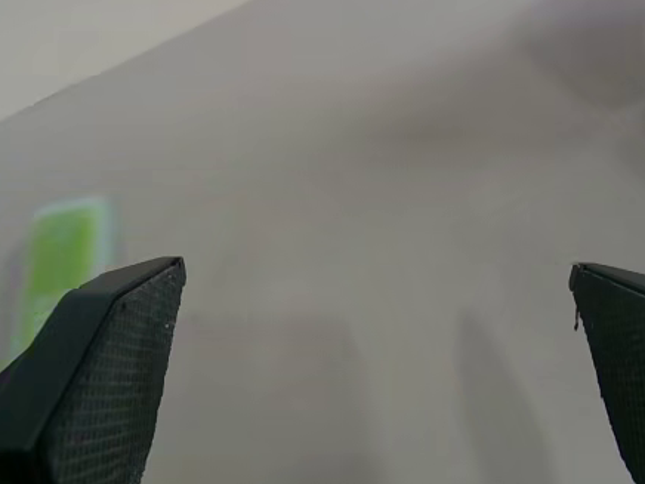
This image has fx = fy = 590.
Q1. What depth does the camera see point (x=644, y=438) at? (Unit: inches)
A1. 3.0

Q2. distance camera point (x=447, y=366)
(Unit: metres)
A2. 0.149

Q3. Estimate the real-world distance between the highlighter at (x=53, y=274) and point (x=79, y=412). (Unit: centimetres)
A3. 10.4

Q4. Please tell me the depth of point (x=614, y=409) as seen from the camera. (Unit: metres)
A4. 0.086

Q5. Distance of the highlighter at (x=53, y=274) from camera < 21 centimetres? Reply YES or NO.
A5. YES

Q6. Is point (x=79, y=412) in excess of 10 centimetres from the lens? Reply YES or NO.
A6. NO

